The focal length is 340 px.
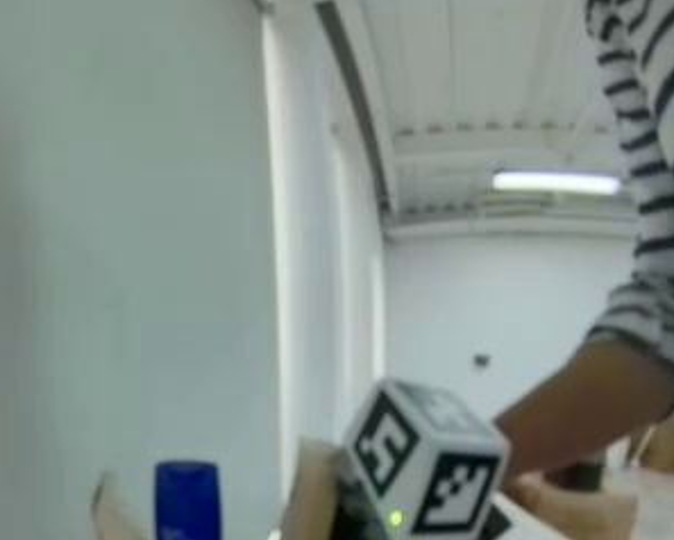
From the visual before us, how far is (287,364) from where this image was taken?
1.073 meters

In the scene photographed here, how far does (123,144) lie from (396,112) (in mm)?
2739

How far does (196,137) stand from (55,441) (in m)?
0.664

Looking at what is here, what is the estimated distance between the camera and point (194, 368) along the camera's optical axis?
1.870ft

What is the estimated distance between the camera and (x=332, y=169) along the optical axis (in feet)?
4.300

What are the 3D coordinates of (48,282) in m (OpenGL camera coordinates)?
(-0.310, 0.009, -0.300)

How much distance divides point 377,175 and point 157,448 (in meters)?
3.568

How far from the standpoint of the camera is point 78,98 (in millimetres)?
396

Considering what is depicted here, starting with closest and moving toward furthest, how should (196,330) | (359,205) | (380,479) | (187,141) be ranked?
(380,479) < (196,330) < (187,141) < (359,205)

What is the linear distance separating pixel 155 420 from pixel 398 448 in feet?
1.366

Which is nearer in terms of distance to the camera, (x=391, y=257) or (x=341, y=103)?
(x=341, y=103)

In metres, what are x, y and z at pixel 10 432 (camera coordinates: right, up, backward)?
(-0.309, -0.136, -0.202)

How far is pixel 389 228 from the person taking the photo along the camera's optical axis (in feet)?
14.038

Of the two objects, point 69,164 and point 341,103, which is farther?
point 341,103

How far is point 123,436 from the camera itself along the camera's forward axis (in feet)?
1.162

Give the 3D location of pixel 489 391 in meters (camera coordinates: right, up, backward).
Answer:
(1.771, -1.238, -3.810)

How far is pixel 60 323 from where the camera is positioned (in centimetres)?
30.2

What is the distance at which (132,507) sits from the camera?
0.331 meters

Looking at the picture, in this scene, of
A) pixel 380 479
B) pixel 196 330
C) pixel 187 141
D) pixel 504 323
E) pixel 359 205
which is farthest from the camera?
pixel 504 323

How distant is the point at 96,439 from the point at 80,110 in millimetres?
455

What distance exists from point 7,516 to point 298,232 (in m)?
1.092

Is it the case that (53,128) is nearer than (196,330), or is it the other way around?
(53,128)

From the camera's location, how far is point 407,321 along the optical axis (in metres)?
4.150
